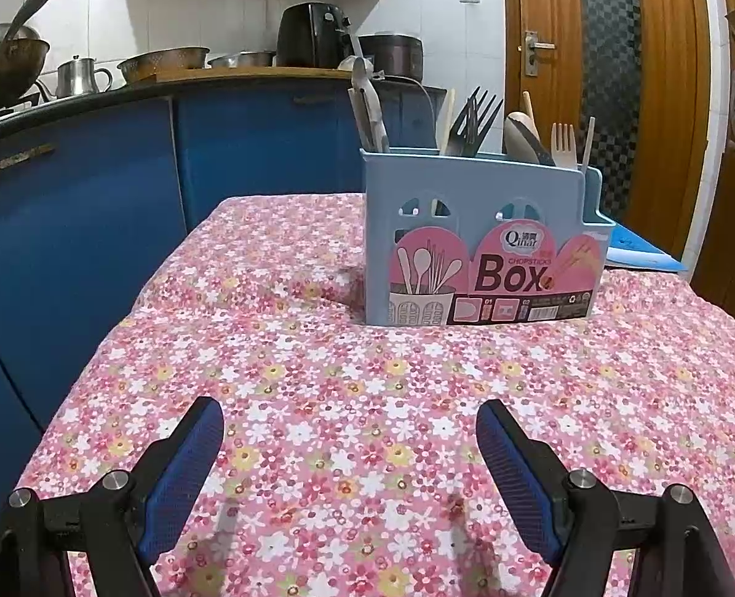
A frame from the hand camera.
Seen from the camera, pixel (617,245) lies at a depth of 39.2 cm.
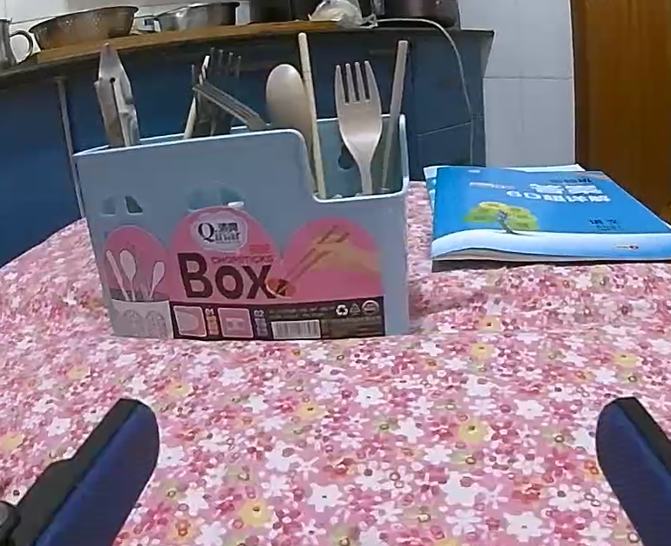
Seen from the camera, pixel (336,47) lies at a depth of 102.9 cm.
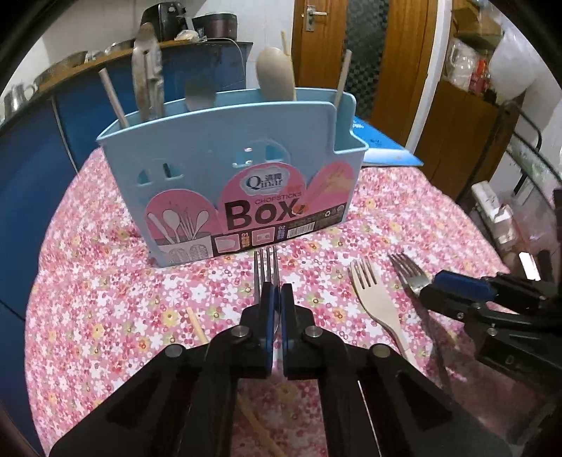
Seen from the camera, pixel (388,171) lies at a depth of 27.3 cm.
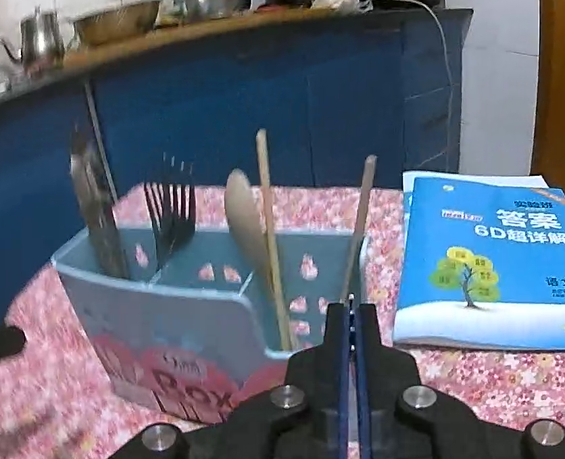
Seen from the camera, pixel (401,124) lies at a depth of 117.6 cm.
